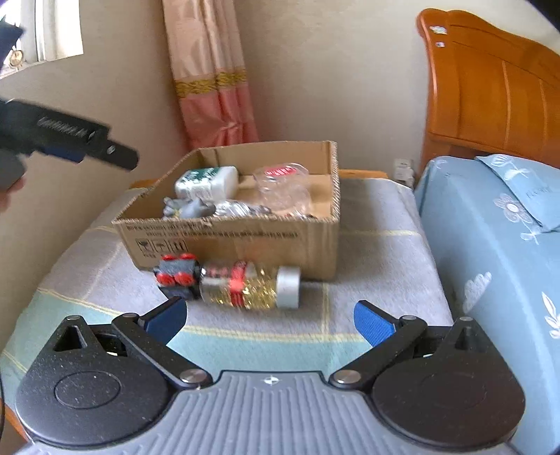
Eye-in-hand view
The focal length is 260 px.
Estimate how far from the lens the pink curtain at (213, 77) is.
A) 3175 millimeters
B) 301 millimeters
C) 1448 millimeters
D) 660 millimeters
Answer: D
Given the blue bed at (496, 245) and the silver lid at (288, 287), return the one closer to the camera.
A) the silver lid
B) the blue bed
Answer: A
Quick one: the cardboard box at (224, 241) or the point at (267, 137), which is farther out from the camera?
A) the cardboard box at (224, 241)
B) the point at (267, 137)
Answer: B
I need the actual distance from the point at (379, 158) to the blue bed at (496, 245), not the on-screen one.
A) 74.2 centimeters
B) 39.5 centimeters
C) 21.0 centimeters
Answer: A
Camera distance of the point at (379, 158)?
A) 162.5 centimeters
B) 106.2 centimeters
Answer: B
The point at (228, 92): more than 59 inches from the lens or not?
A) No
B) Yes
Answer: A
